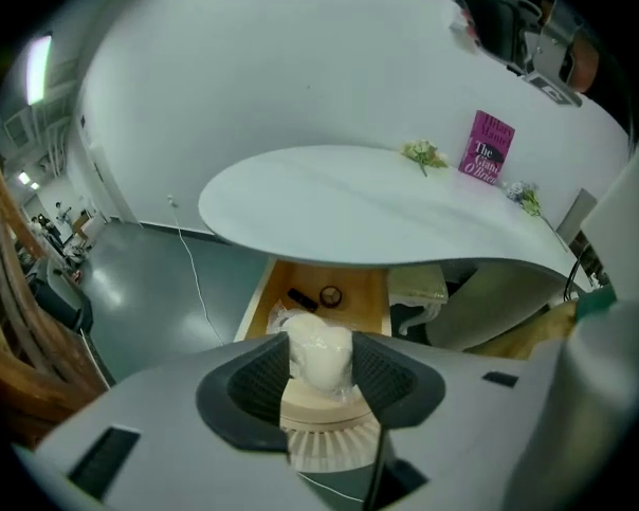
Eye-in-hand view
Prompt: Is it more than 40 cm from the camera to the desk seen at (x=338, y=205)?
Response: no

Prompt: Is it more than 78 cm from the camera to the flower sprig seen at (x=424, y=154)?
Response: no

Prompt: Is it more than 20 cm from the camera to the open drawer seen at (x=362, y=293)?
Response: yes

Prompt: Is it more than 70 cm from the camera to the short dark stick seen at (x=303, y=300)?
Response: no

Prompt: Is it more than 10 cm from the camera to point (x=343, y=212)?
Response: yes

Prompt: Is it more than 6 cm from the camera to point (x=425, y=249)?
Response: yes

